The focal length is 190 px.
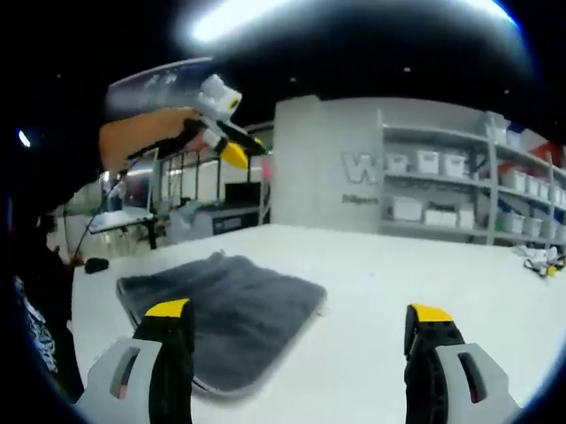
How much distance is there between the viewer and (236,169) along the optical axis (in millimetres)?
4068

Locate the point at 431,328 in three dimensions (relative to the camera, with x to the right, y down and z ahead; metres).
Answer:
(0.068, 0.054, 0.064)

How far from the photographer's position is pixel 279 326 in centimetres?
25.1

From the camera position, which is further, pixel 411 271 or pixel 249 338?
pixel 411 271

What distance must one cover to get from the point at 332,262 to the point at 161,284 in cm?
46.8

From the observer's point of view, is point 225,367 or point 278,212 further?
point 278,212

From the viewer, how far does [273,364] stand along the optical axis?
0.583 feet

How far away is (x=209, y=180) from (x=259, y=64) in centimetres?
330.3

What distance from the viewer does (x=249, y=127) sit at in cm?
368.5

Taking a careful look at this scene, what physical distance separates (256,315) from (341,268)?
1.021 feet

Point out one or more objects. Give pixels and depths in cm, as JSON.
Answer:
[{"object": "white table", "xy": [371, 291], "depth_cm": 36.9}]

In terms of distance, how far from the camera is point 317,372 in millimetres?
167

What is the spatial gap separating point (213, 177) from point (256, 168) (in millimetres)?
1400

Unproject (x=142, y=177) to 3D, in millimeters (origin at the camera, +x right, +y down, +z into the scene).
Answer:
(-587, -166, 528)

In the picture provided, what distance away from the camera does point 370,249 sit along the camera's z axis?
698mm

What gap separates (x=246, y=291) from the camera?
343mm

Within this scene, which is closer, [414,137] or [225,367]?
[225,367]

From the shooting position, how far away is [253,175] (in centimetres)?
388.3
